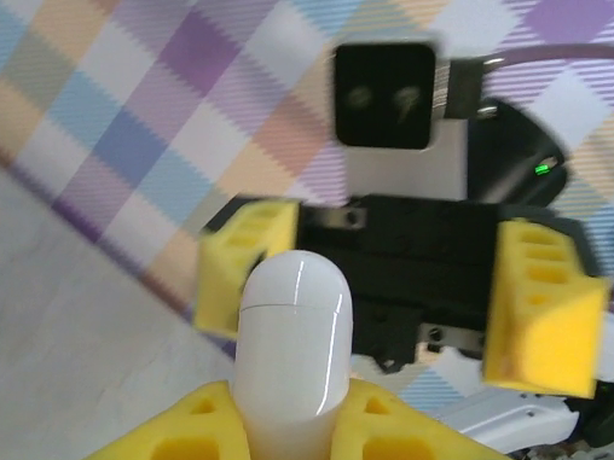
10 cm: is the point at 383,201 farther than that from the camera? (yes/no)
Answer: yes
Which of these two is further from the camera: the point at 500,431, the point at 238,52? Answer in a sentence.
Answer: The point at 238,52 lies farther out.
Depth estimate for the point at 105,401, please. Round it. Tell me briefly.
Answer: Approximately 46 cm.
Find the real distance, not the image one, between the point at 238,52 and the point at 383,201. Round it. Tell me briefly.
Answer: Best guess: 54 cm.
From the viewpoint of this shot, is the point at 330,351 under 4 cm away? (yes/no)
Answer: no
